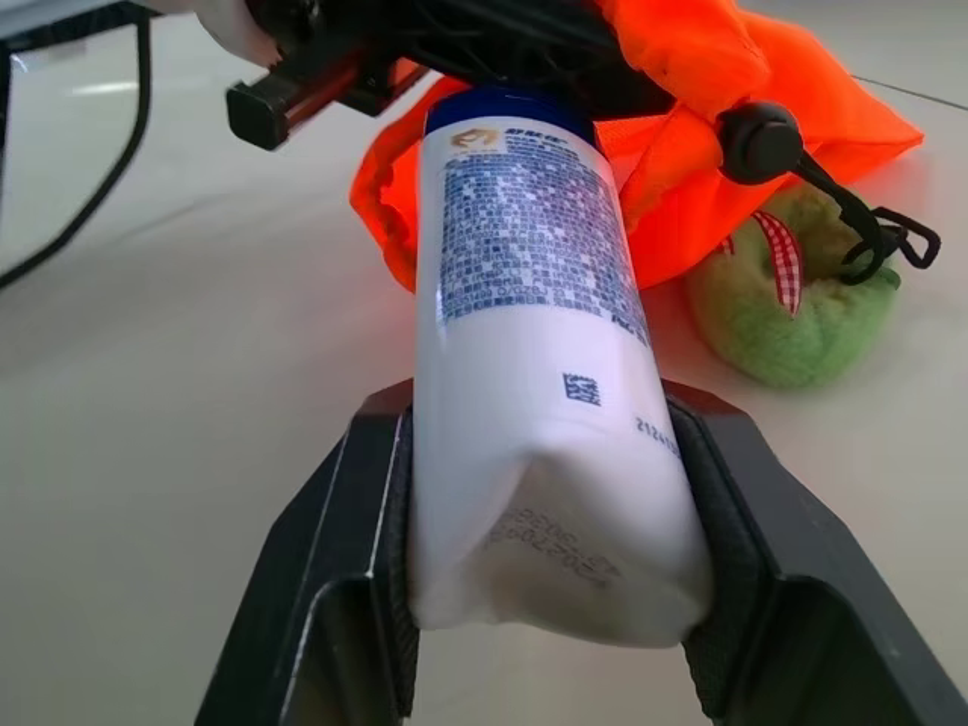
Query: What gripper opening do I need for the white tube?
Result: Approx. 31 mm
